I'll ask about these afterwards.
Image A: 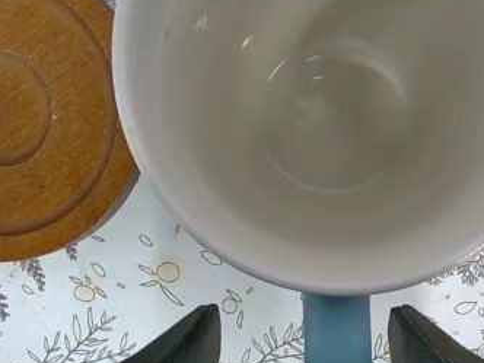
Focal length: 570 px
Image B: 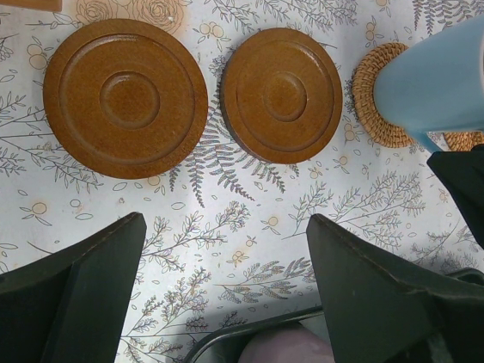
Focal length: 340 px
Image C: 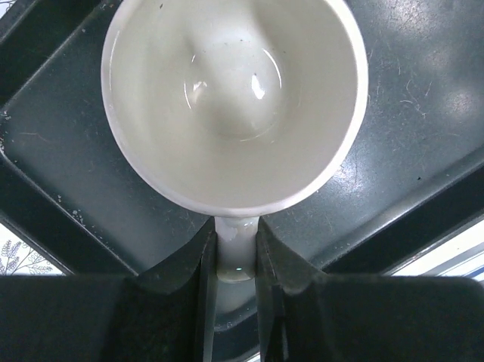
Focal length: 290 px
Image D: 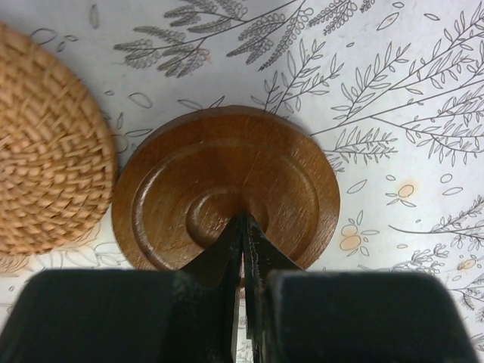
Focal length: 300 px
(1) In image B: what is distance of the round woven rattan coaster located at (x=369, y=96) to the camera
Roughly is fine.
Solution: 31 centimetres
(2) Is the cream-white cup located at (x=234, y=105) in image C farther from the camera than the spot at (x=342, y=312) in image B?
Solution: Yep
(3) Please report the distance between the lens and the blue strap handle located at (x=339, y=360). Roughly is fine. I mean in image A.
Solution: 11 centimetres
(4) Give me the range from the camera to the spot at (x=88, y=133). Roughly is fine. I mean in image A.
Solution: 21 centimetres
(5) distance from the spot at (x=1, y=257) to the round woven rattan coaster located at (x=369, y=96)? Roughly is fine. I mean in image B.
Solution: 32 centimetres
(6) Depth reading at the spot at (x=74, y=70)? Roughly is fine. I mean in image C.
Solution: 16 centimetres
